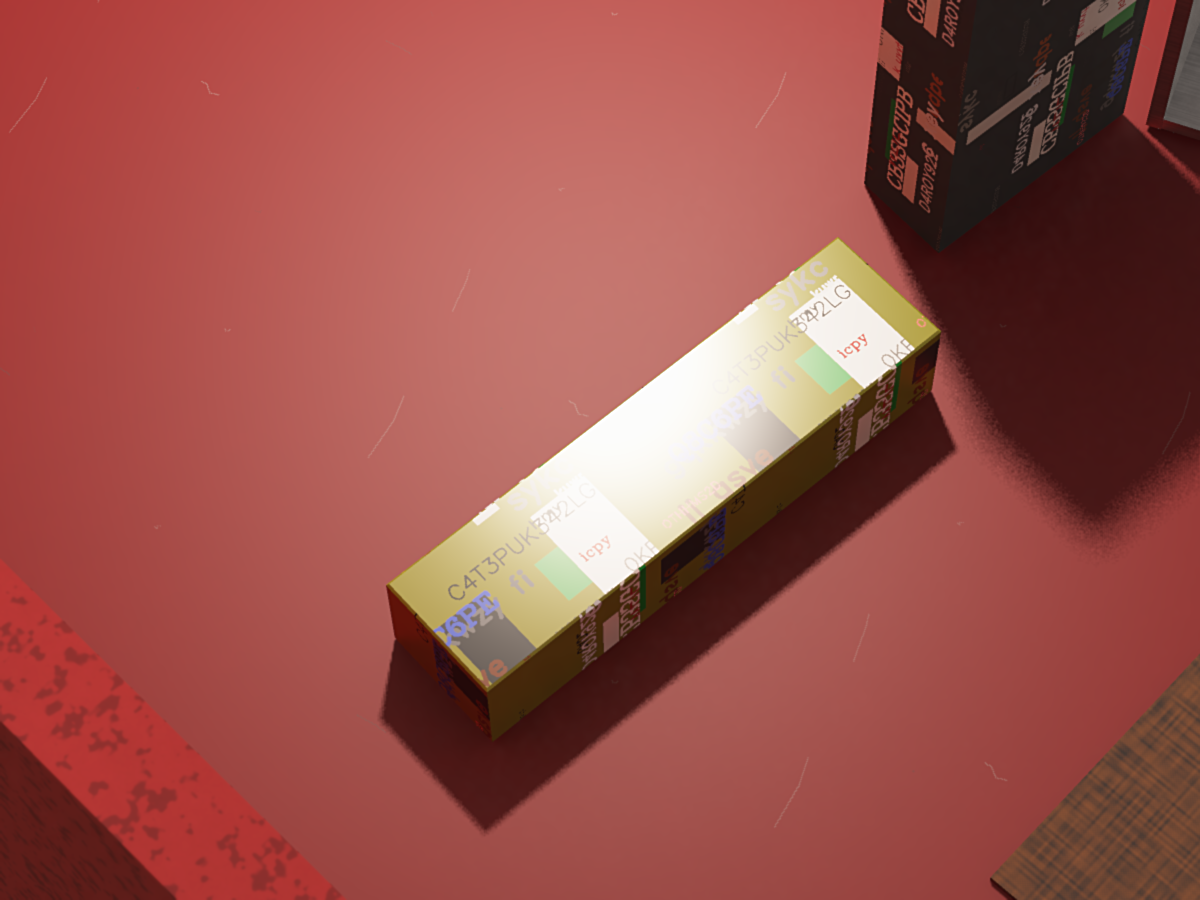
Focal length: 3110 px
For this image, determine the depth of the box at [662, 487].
96.3cm.
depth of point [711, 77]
108.4cm.
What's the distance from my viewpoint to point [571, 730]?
96.6cm.
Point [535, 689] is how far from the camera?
95.8cm.
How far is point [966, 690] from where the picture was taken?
97.1cm.
